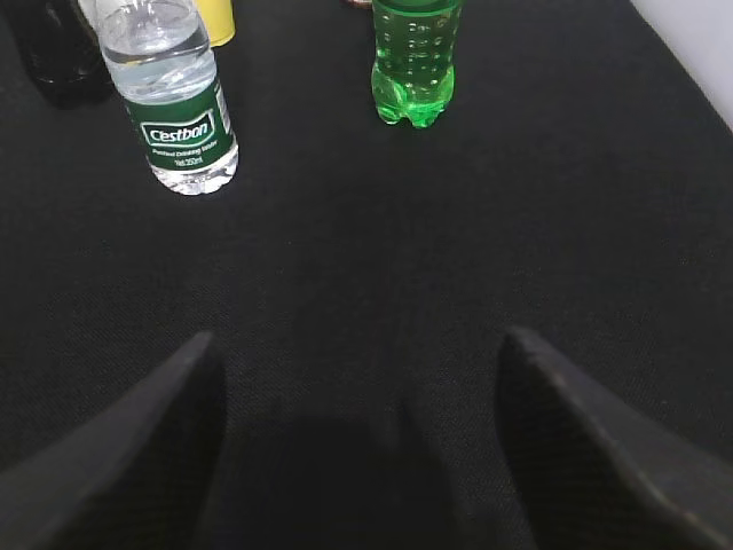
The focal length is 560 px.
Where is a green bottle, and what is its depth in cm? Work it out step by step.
Location: (415, 59)
Edge pixels: (374, 63), (454, 64)
Apparent size = sqrt((454 - 374)^2 + (64 - 63)^2) = 80 px
True size ≈ 5.4 cm
Distance = focal length * true size / apparent size = 560 * 5.4 / 80 = 37.8 cm
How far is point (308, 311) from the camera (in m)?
0.300
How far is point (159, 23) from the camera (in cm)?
29.0
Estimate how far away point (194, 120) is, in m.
0.319
